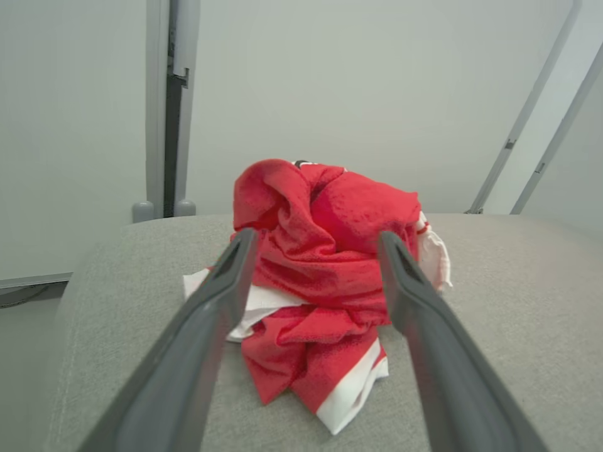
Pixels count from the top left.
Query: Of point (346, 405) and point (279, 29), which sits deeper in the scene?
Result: point (279, 29)
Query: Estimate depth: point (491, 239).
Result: 48.9 centimetres
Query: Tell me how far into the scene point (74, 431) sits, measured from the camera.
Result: 18.9 centimetres
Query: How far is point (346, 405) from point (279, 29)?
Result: 61.8 centimetres
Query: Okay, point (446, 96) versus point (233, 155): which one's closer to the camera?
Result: point (233, 155)
